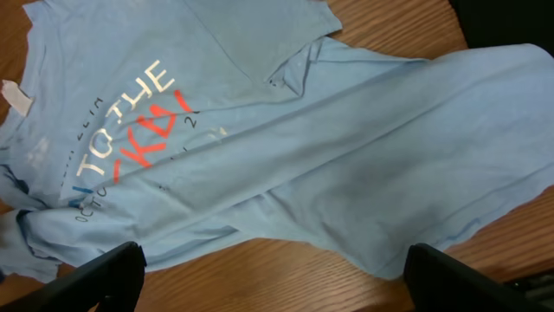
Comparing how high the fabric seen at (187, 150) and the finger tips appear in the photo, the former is higher.
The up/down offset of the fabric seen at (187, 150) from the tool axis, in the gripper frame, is 62 millimetres down.
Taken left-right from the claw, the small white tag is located 341 millimetres left.
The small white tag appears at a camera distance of 366 millimetres.
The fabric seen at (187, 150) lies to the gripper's left.
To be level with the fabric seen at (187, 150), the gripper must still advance 233 millimetres.
